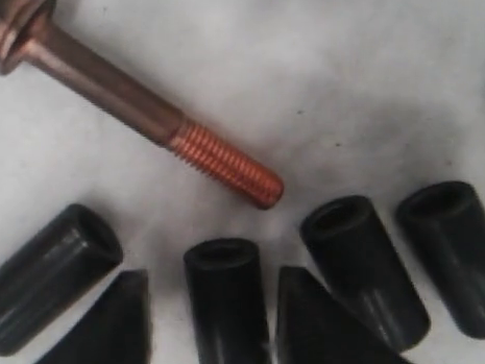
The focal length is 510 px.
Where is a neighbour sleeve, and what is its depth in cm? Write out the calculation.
Location: (364, 271)
Edge pixels: (327, 202), (404, 351)
Span in pixels = sqrt((404 - 327)^2 + (351 - 202)^2) = 168 px
True span ≈ 3.7 cm
Distance = focal length * true span / span in pixels = 510 * 3.7 / 168 = 11.2 cm
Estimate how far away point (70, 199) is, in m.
0.122
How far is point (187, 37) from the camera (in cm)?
11.6
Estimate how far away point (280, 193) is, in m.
0.120
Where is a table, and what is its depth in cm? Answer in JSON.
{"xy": [374, 90], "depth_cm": 12.1}
